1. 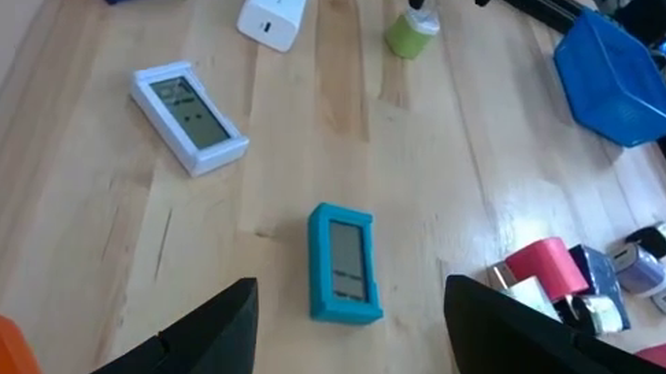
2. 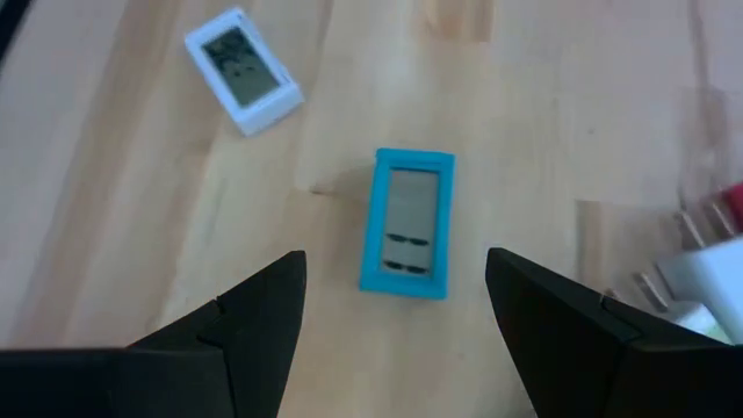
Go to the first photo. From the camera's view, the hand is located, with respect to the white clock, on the right.
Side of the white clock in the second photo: left.
